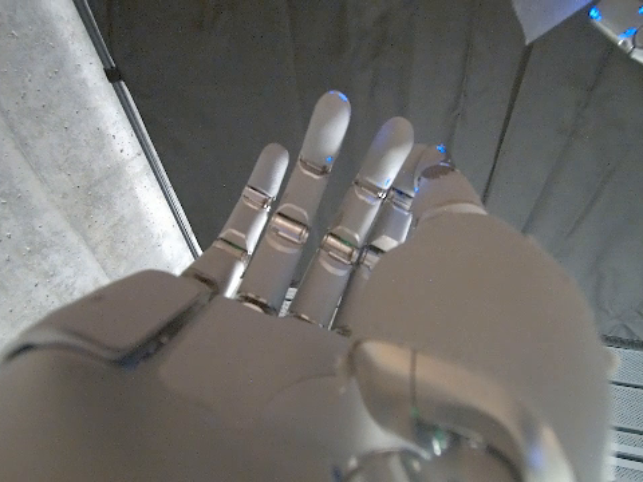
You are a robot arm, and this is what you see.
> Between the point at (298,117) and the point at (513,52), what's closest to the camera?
The point at (513,52)
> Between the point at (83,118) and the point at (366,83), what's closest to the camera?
The point at (366,83)
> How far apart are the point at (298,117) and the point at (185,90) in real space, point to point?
Approx. 23.9 centimeters
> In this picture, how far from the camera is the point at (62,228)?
Approx. 59.7 centimeters
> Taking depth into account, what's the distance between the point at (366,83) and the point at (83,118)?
Approx. 57.5 centimeters
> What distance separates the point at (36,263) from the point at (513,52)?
Approx. 88.6 centimeters
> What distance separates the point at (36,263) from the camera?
Approx. 55.5 centimeters
